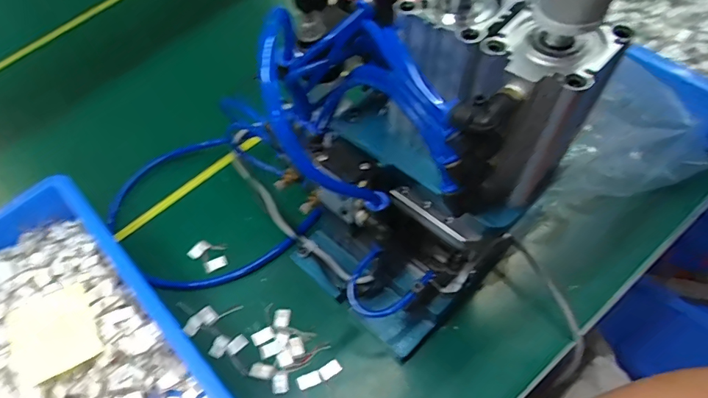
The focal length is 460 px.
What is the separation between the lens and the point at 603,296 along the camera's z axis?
18.29 inches

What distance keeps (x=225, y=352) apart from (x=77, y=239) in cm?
20.3

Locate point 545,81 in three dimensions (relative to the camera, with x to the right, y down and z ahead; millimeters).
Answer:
(86, -54, 233)

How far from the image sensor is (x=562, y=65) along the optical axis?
0.237 meters

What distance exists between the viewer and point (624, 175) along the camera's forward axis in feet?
1.704

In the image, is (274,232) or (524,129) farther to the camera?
(274,232)

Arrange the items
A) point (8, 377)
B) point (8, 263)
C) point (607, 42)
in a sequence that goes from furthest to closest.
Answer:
point (8, 263), point (8, 377), point (607, 42)

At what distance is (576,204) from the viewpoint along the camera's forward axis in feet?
1.694

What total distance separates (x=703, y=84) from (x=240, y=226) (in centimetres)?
48.0

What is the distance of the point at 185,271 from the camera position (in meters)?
0.472

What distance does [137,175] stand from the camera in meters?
0.504

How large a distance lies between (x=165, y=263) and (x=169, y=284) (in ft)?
0.088

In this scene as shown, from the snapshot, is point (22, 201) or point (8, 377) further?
point (22, 201)

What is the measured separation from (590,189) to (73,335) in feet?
1.701

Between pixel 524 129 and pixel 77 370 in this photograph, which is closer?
pixel 524 129

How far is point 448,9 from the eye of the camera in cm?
26.6

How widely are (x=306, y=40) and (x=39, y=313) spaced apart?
338mm

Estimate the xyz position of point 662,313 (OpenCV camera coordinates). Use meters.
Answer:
(0.451, 0.174, 0.768)

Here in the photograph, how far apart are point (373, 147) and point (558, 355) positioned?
0.873ft

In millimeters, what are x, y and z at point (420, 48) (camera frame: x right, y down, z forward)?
(34, -83, 272)

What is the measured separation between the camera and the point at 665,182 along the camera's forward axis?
0.527m

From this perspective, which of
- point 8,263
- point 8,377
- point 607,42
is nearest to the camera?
point 607,42

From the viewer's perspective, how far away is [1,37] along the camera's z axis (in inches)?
33.87
